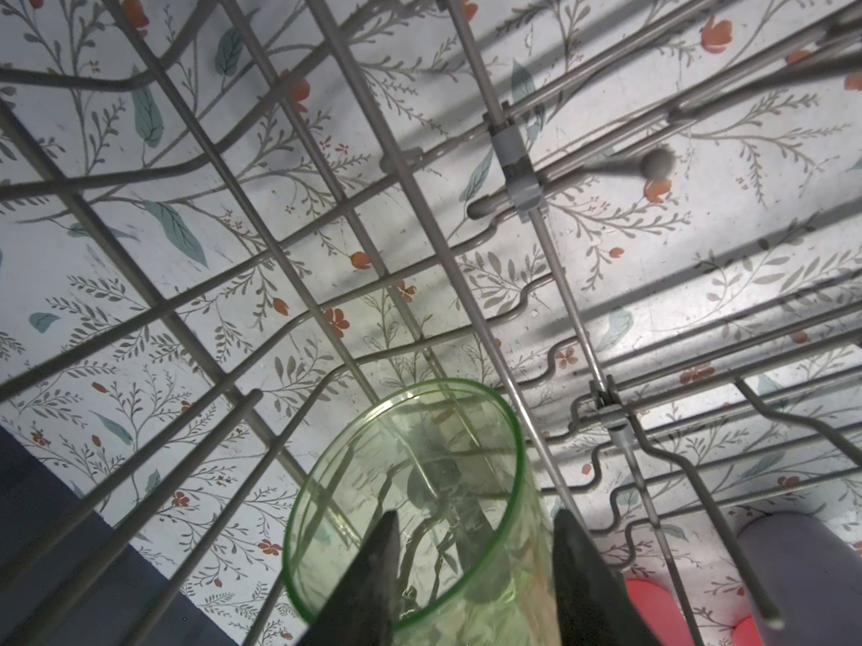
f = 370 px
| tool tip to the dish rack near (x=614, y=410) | 90 millimetres |
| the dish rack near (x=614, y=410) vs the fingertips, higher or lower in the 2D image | higher |
